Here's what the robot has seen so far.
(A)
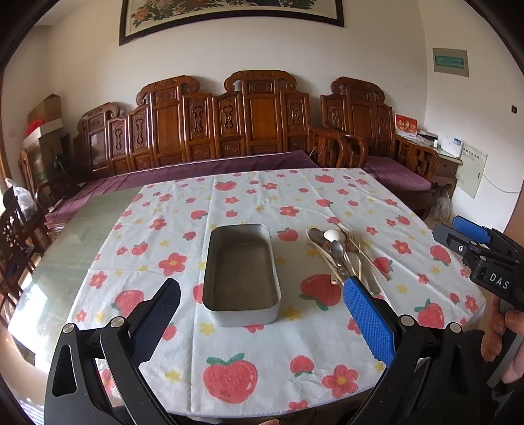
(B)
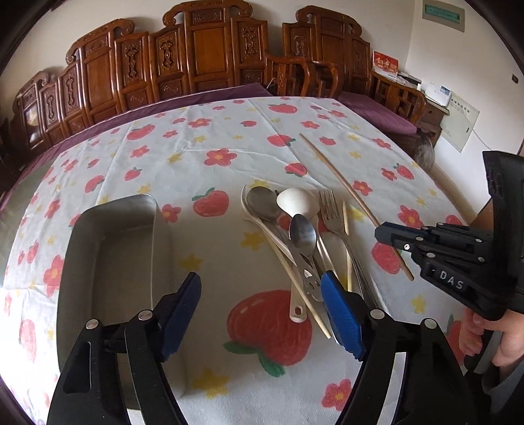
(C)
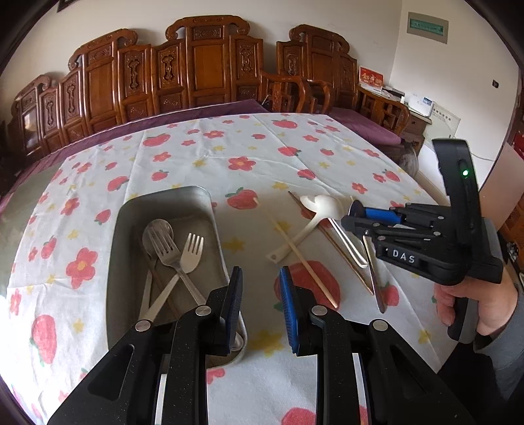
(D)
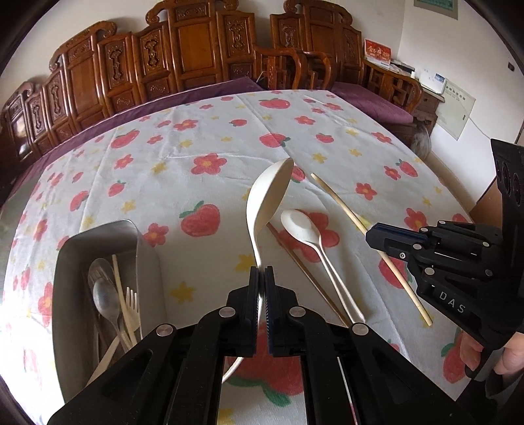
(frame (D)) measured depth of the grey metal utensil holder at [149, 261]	164 mm
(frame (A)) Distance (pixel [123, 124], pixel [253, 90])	1055 mm
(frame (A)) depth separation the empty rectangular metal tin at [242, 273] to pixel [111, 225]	154 mm
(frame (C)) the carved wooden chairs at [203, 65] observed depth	901 mm
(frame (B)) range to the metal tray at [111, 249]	205 mm
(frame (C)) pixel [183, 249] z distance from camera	241 mm
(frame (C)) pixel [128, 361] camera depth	48 mm
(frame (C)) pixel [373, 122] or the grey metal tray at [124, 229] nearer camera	The grey metal tray at [124, 229]
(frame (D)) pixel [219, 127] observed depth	366 mm
